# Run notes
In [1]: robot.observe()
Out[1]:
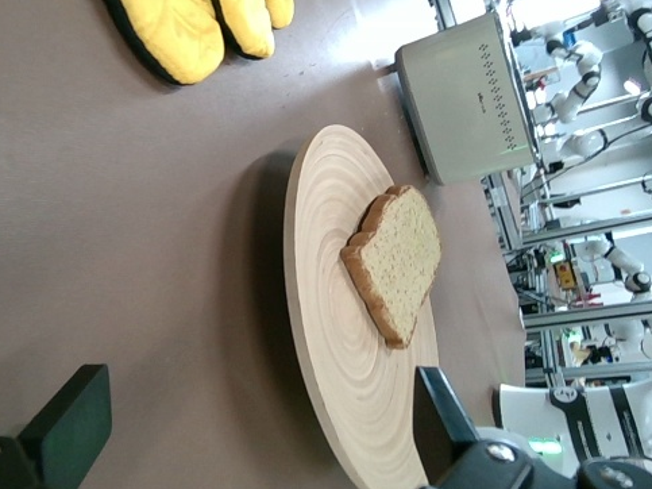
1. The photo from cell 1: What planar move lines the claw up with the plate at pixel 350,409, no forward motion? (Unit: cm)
5.1 to the right and 11.1 down
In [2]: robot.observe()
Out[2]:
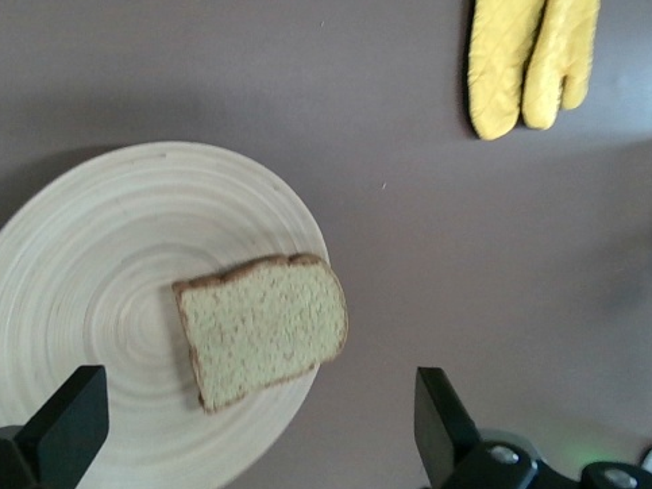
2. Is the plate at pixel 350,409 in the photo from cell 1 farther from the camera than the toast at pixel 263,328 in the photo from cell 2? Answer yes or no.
No.
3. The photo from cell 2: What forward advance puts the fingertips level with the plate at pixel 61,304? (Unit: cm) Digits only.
21.4
